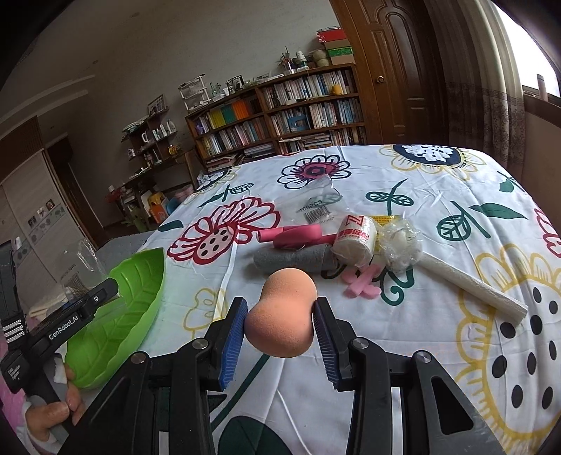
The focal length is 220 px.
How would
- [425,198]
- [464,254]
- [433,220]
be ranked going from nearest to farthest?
[464,254] → [433,220] → [425,198]

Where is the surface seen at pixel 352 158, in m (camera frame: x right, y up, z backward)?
(0.143, 0.180, -0.397)

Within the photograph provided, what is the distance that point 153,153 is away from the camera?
2154 millimetres

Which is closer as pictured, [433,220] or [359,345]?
[359,345]

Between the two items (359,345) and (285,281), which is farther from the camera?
(285,281)

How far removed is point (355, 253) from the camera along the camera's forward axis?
18.5 cm

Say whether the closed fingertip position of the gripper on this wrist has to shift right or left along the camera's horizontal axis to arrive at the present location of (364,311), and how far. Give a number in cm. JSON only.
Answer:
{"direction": "right", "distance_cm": 6.9}

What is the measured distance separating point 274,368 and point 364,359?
11.2cm

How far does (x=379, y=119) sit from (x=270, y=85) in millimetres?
958

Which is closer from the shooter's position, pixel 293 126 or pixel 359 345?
pixel 359 345

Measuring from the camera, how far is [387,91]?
1.305 m

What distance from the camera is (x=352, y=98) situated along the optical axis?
4.388ft

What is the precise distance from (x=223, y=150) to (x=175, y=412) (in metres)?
2.208

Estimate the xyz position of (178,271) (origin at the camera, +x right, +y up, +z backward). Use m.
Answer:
(-0.152, -0.035, -0.290)

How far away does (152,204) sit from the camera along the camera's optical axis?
2.523m

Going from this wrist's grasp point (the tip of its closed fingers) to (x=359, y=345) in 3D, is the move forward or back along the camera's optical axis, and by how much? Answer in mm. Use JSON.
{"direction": "back", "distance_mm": 57}

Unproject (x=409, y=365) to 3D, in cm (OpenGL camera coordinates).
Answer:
(4.9, -4.6, -6.3)

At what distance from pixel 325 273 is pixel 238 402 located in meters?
0.146

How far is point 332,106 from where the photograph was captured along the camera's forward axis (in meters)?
1.433

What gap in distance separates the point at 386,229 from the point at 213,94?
7.071 feet

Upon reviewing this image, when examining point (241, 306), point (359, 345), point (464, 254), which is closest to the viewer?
point (359, 345)

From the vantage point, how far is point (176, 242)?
0.352 m

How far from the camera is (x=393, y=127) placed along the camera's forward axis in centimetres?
148.8

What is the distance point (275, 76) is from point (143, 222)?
8.129ft

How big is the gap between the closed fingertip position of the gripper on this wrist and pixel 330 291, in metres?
0.079

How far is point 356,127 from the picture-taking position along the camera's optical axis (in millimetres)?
1494

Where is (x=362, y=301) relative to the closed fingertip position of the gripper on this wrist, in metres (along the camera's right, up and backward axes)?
(0.069, -0.011, -0.047)
